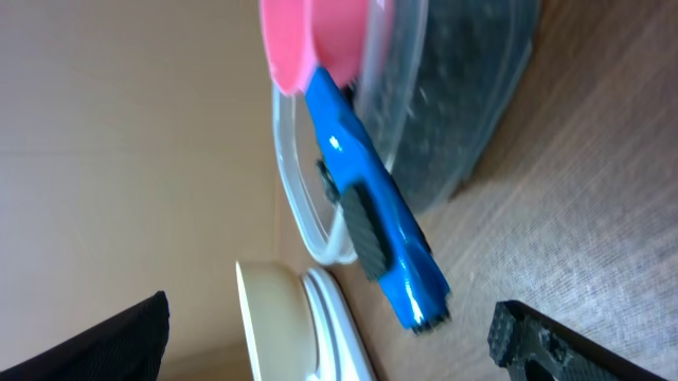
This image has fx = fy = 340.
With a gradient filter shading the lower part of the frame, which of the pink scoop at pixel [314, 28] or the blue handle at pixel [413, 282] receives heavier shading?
The blue handle.
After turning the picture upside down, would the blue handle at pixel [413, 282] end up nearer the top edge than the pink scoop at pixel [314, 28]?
Yes.
